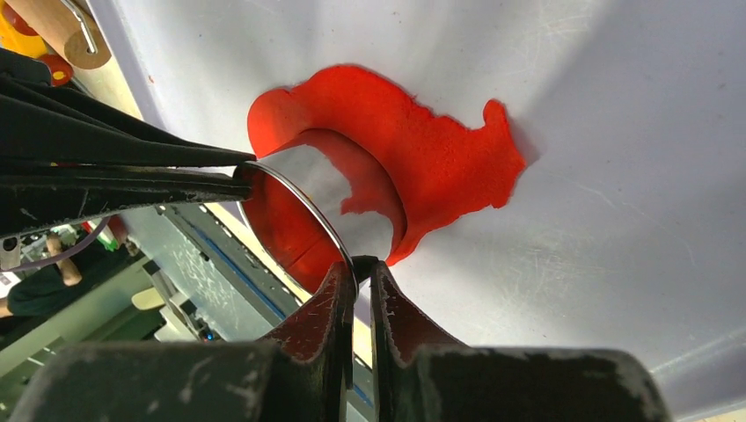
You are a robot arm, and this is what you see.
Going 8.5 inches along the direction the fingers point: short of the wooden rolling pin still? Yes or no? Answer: No
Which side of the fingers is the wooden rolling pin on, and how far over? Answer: 7.5 inches left
